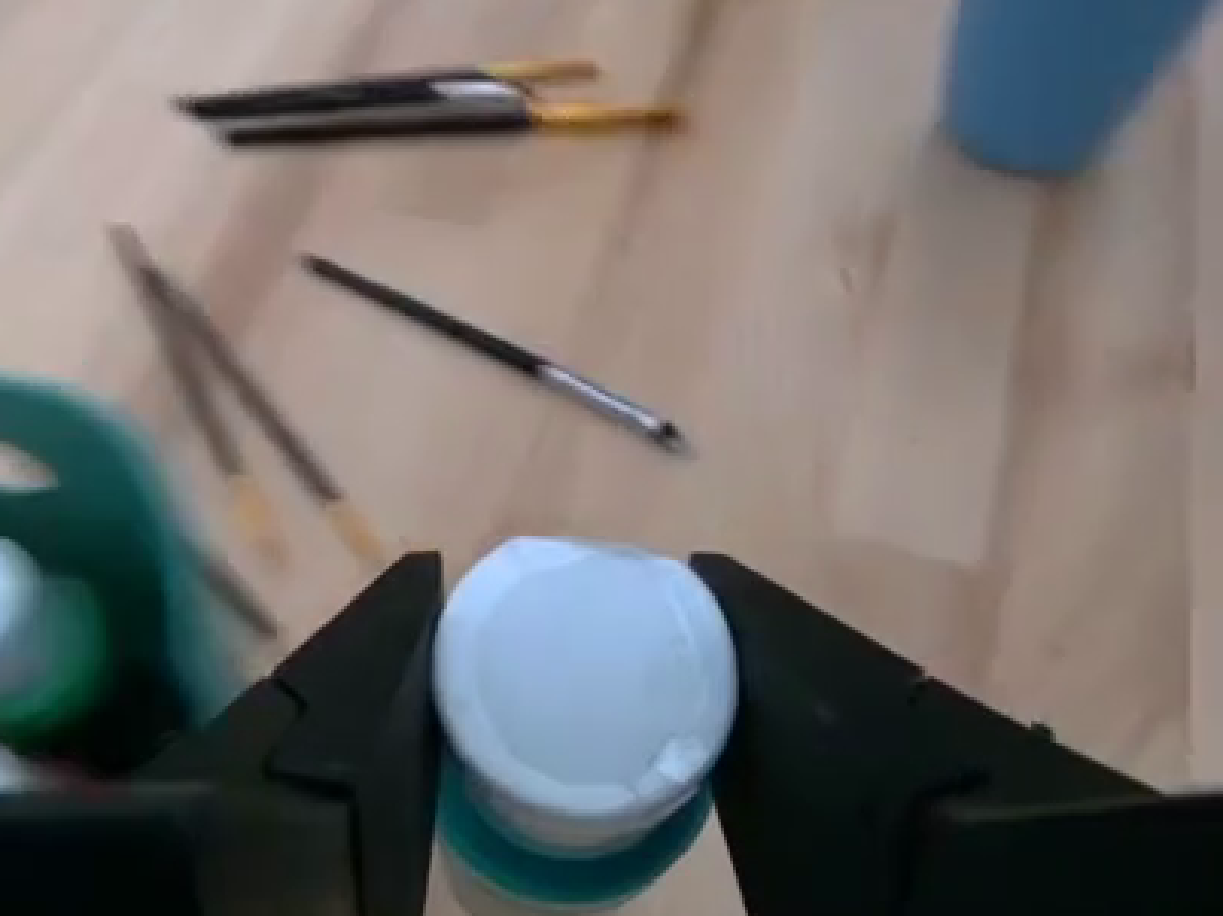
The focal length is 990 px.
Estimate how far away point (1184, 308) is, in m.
0.306
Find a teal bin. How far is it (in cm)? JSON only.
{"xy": [95, 521], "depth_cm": 22.3}
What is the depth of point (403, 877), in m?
0.080
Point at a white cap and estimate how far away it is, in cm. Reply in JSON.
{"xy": [582, 655], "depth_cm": 8.7}
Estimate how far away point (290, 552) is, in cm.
30.1
